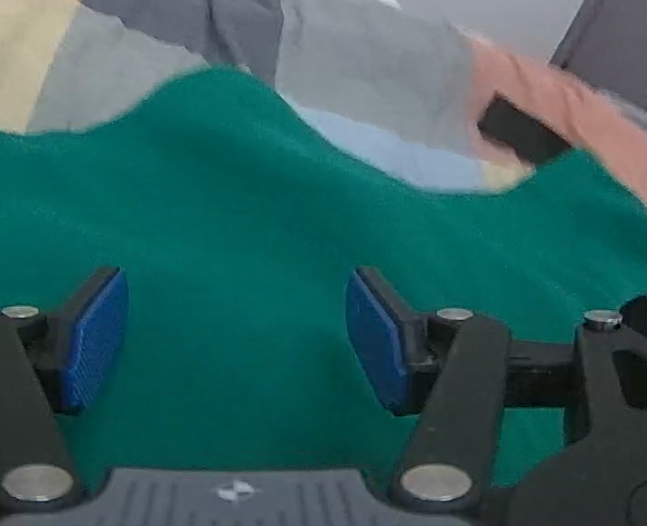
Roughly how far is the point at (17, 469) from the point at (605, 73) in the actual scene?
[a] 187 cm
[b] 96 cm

a

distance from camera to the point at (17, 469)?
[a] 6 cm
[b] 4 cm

a

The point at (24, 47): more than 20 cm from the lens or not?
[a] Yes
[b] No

a

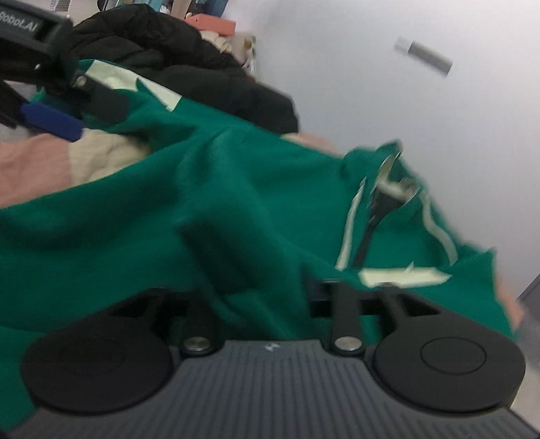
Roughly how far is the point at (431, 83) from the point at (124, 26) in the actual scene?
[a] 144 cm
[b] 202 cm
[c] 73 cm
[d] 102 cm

a

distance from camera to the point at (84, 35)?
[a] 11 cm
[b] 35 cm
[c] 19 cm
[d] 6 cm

b

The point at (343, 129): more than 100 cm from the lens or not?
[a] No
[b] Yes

b

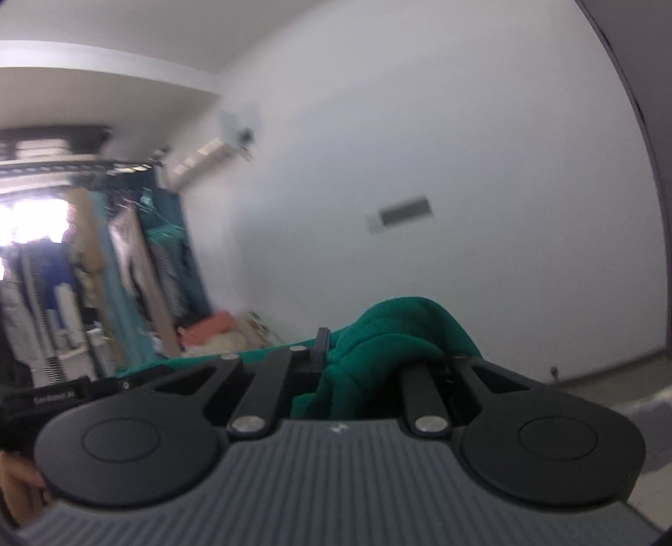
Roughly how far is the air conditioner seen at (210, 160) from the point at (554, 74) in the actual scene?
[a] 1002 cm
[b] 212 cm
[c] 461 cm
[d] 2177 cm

b

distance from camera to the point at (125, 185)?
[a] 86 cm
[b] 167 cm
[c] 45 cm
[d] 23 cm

b

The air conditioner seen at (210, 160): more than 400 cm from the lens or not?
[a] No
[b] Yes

a

